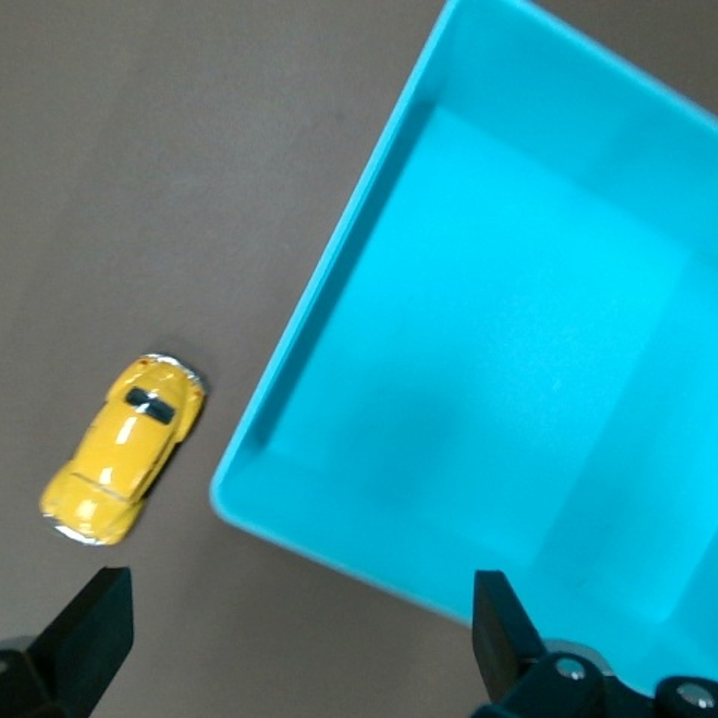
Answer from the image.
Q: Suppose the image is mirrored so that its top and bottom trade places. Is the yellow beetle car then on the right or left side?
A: left
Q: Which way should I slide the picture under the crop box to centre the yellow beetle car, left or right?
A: right
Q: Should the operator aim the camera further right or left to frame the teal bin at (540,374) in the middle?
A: right
